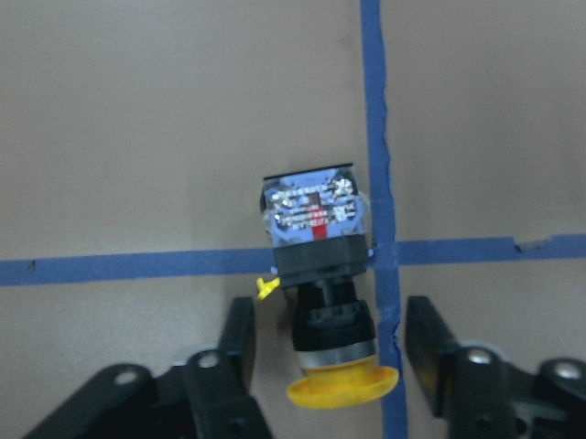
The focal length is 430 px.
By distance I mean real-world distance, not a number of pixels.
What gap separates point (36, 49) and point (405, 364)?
19.8cm

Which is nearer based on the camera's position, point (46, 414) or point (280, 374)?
point (46, 414)

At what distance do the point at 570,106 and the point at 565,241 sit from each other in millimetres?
59

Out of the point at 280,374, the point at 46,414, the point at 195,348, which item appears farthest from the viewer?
the point at 280,374

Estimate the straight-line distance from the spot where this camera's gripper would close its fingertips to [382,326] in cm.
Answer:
2.5

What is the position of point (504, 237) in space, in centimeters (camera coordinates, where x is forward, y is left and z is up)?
(17.7, -8.4, -0.8)

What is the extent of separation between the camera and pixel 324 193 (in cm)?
14.7

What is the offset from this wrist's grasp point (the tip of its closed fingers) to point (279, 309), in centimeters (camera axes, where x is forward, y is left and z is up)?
(1.0, 2.0, 0.2)

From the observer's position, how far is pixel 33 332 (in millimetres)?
164

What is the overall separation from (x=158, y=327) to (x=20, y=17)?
14.2cm

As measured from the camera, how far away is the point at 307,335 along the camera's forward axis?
144mm

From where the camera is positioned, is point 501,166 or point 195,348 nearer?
point 195,348

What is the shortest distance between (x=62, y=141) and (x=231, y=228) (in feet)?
0.253

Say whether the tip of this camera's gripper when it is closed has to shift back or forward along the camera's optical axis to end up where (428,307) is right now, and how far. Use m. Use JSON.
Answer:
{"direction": "back", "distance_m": 0.022}

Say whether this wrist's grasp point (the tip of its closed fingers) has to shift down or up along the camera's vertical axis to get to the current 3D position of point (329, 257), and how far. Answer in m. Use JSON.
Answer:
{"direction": "up", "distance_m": 0.026}

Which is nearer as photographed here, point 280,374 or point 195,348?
point 195,348

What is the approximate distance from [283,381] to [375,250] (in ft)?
0.208

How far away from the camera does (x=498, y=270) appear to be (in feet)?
0.576

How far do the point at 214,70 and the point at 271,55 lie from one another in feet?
0.082

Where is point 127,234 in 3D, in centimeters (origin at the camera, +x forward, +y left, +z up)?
(17.0, 6.9, -0.6)

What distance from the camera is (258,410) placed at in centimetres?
8.5

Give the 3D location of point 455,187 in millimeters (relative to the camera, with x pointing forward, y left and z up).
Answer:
(179, -65, 13)

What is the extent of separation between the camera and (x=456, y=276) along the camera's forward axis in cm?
17.4

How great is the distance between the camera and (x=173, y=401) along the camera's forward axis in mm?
96

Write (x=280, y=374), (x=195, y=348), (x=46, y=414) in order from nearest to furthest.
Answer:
(x=46, y=414), (x=195, y=348), (x=280, y=374)

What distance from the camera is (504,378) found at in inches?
4.07

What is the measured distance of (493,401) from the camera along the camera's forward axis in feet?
0.290
